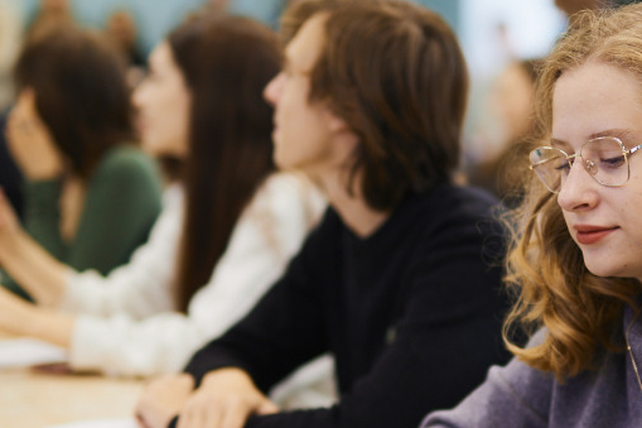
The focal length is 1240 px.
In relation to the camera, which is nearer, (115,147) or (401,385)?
(401,385)

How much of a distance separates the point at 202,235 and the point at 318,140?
0.65 meters

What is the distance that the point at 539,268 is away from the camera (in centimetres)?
133

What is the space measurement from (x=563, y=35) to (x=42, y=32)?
6.41ft

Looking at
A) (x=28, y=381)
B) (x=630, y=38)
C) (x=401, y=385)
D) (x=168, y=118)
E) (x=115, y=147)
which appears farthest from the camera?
(x=115, y=147)

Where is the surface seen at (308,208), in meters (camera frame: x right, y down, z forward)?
(-0.02, -0.01, 2.31)

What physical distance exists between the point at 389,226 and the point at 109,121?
1394 mm

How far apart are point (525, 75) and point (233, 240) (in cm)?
202

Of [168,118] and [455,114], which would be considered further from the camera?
[168,118]

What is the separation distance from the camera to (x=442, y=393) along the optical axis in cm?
156

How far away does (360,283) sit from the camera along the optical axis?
6.03 ft

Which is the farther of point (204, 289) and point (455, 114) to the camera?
point (204, 289)

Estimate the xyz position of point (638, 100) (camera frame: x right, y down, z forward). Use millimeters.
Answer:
(299, -107, 1155)

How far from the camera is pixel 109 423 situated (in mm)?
1768

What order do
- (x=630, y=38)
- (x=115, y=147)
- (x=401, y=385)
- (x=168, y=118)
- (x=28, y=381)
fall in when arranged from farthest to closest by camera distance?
(x=115, y=147) → (x=168, y=118) → (x=28, y=381) → (x=401, y=385) → (x=630, y=38)

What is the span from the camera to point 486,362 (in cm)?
159

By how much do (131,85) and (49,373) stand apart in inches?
44.2

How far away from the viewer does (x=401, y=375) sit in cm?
156

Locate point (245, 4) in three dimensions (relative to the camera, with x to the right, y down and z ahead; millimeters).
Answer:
(-635, -1770, 10632)

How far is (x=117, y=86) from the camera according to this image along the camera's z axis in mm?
3036

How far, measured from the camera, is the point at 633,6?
49.8 inches

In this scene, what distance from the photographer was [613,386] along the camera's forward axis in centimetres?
127

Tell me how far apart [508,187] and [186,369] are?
1.92ft
